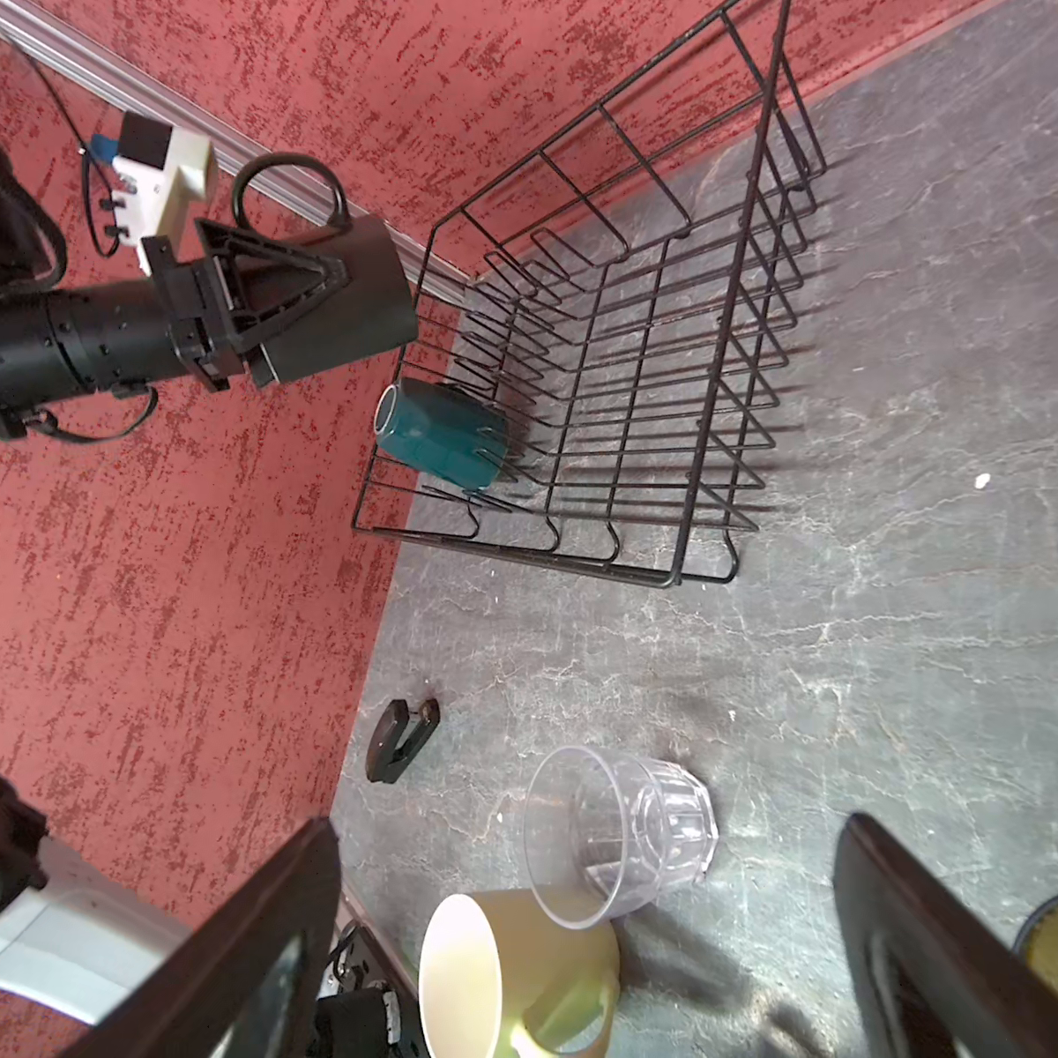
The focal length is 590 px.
Operator: Give an estimate of the overall length of the teal mug. (Unit: centimetres) Tell me briefly.
Robot: Maybe 12.4cm.
Operator: Can I get the width of the teal mug (centimetres)? Answer in a sentence.
Robot: It's about 7.9cm across.
Operator: Say the depth of the teal mug. (Unit: centimetres) Tell me briefly.
Robot: Around 55.3cm.
Operator: How far would I have to move to get from the dish rack at (614,328) to the teal mug at (438,428) in a straight line (centimetres)? Answer in a sentence.
Robot: The distance is about 18.6cm.
